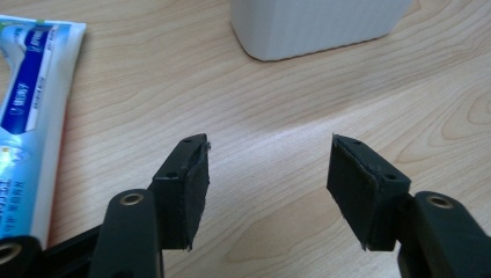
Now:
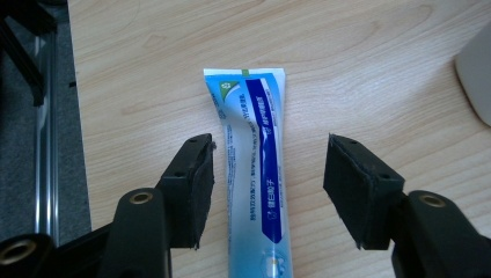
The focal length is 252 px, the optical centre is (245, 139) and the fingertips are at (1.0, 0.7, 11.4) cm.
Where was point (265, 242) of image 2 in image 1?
[1, 135]
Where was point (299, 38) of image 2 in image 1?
[110, 6]
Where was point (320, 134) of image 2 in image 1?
[117, 73]
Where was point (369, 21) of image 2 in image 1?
out of view
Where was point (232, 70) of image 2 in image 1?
[26, 18]
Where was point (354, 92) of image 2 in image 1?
[152, 41]
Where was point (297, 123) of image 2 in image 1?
[95, 66]
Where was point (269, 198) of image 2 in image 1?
[16, 98]
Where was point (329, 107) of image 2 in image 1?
[128, 53]
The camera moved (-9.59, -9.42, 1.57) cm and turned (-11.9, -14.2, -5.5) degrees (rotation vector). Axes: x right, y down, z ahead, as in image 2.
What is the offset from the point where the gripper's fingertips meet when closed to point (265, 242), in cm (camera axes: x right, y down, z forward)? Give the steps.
In image 1: (1, 135)
Lens distortion: small
Without the rotation = (1, 135) rotated by (11.9, 14.2, 5.5) degrees = (99, 69)
Parallax in y = 69 − 242 = -173 px
Pixels from centre = 69 − 139 = -70 px
Depth = (focal length × move down − pixels from centre × move ahead) / parallax = (252 × (-9.42) − (-70) × 1.57) / (-173) = (-2373.84 − (-109.9)) / (-173) = -2263.94 / (-173) = 13.1 cm
Right of the camera = (x − centre x) × depth / focal length = (265 − 245) × 13.1 / 252 = 1.0 cm
Down from the camera = (y − centre y) × depth / focal length = (242 − 139) × 13.1 / 252 = 5.4 cm
From the fingertips = (right, down, depth) − fingertips = (1.0, 5.4, 13.1) − (1.0, 0.7, 11.4) = (0.0, 4.7, 1.7) cm
Between the fingers? no
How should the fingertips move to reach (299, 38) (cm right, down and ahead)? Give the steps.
In image 1: (110, 6)
Lens distortion: small
Without the rotation = (110, 6) rotated by (11.9, 14.2, 5.5) degrees = (185, -63)
Parallax in x = 185 − 299 = -114 px
Pixels from centre = 185 − 245 = -60 px
Depth = (focal length × move right − pixels from centre × move ahead) / parallax = (252 × (-9.59) − (-60) × 1.57) / (-114) = (-2416.68 − (-94.2)) / (-114) = -2322.48 / (-114) = 20.4 cm
Right of the camera = (x − centre x) × depth / focal length = (299 − 245) × 20.4 / 252 = 4.4 cm
Down from the camera = (y − centre y) × depth / focal length = (38 − 139) × 20.4 / 252 = -8.2 cm
From the fingertips = (right, down, depth) − fingertips = (4.4, -8.2, 20.4) − (1.0, 0.7, 11.4) = (3.4, -8.9, 9.0) cm
Between the fingers? no
